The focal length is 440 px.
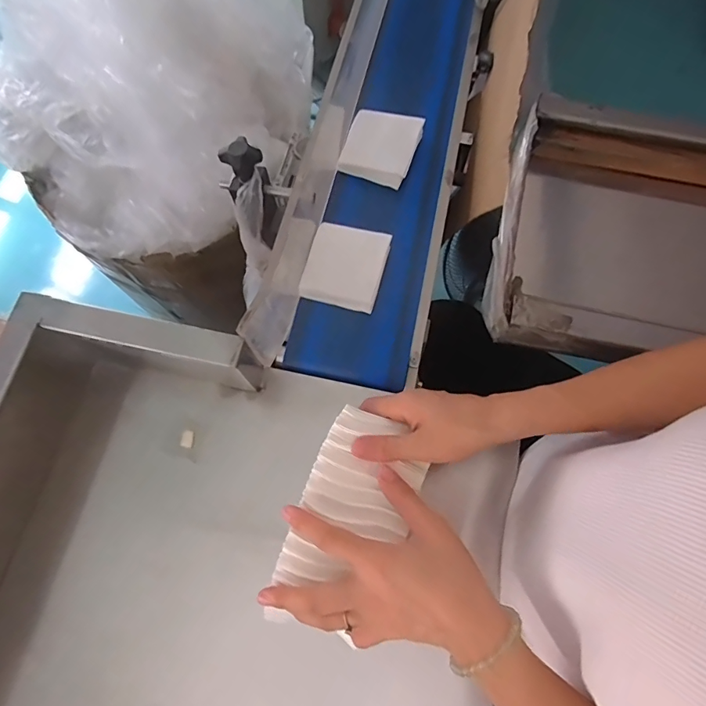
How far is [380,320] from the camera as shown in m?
0.528

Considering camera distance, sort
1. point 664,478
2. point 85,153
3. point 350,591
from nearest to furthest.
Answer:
point 664,478
point 350,591
point 85,153

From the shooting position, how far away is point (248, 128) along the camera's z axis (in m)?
0.756

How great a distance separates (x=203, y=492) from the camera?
48.0 cm

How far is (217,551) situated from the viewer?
1.521ft

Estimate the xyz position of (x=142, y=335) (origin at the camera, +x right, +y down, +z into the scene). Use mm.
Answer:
(-202, -17, 421)

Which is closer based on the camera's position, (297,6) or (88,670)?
(88,670)

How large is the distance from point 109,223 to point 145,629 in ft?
2.482

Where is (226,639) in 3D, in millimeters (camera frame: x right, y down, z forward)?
(-128, 292, 447)

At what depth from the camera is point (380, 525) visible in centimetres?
37.5

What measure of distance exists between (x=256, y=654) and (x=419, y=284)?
44.7 cm

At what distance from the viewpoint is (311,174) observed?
20.57 inches

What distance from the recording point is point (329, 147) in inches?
22.94

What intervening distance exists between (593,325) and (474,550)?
0.259 meters

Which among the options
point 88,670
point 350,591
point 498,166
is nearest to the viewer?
point 350,591

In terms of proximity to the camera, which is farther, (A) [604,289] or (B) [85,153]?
(A) [604,289]

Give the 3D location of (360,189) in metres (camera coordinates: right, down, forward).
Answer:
(0.010, -0.221, 0.594)

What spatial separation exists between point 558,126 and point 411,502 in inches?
18.79

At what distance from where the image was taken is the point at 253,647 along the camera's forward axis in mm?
452

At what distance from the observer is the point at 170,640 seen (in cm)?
44.1

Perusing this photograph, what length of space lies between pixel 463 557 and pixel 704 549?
0.148 m

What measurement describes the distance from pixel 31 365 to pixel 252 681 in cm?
39.8

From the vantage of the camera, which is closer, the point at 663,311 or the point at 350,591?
the point at 350,591
